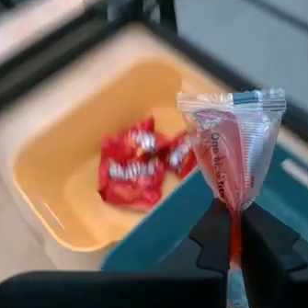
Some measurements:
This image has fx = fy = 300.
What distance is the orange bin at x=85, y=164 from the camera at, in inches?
15.1 in
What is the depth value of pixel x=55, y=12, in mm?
555 mm
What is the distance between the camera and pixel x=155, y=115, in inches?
15.7 in
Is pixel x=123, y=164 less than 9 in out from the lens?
no
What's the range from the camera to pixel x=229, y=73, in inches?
15.6 in
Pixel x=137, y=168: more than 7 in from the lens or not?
yes
